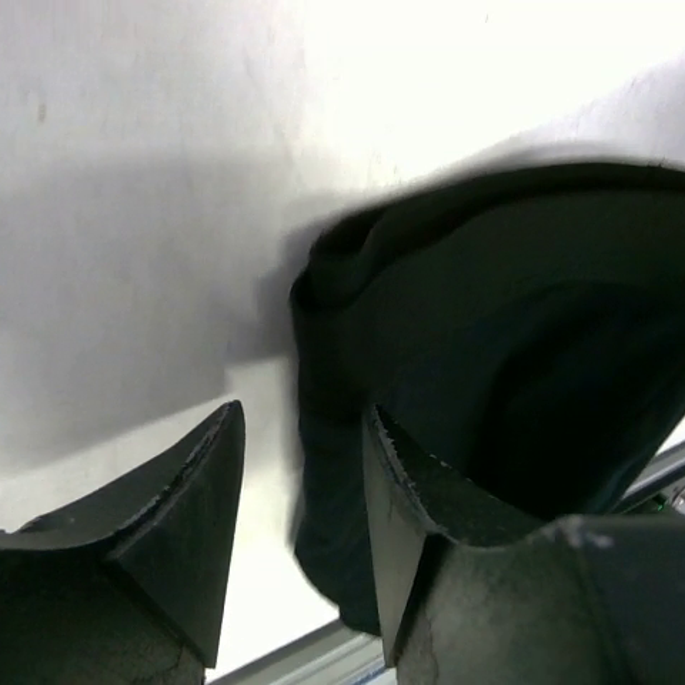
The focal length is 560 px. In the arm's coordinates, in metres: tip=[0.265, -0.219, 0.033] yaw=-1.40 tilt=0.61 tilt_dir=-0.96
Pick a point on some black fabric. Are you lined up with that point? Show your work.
Black fabric: pixel (518, 313)
Where the gripper would land if lowered vertically: (269, 371)
Offset right in the picture ~ 0.085 m
Offset up in the picture ~ 0.001 m
Picture right, in the arm's axes = (cos(yaw), sin(yaw)) = (cos(-1.40), sin(-1.40)) = (0.170, -0.985)
Picture up, in the arm's axes = (-sin(yaw), cos(yaw)) = (0.985, 0.170)
Move = offset right * picture right + offset up * picture up = 0.085 * (0.170, -0.985) + 0.001 * (0.985, 0.170) = (0.015, -0.084) m
Goal = tip + move = (0.265, -0.219) + (0.015, -0.084) = (0.280, -0.303) m
Length of the move = sqrt(0.015**2 + (-0.084)**2) = 0.085 m
Lined up (within 0.02 m)? 0.085 >= 0.02, so no
